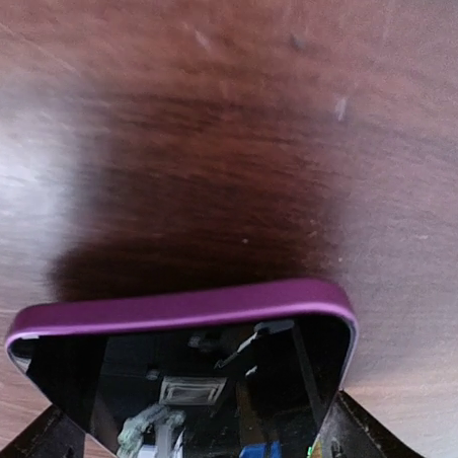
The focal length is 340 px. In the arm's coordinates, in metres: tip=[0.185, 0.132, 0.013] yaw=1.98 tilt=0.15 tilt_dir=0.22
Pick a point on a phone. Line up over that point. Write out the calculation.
Phone: pixel (193, 377)
Spot straight below the gripper: (203, 416)
Offset right in the picture: about -0.001 m
Offset up in the picture: about 0.032 m
Picture right, in the arm's axes = (cos(yaw), sin(yaw)) = (cos(1.98), sin(1.98)) = (-0.398, 0.917)
Picture up, in the arm's axes = (-sin(yaw), cos(yaw)) = (-0.917, -0.398)
Move = offset right * picture right + offset up * picture up = -0.001 * (-0.398, 0.917) + 0.032 * (-0.917, -0.398) = (-0.029, -0.014) m
Goal = tip + move = (0.185, 0.132) + (-0.029, -0.014) = (0.156, 0.118) m
Distance to move = sqrt((-0.029)^2 + (-0.014)^2) = 0.032 m
Lined up to begin with (within 0.02 m)? 0.032 >= 0.02, so no
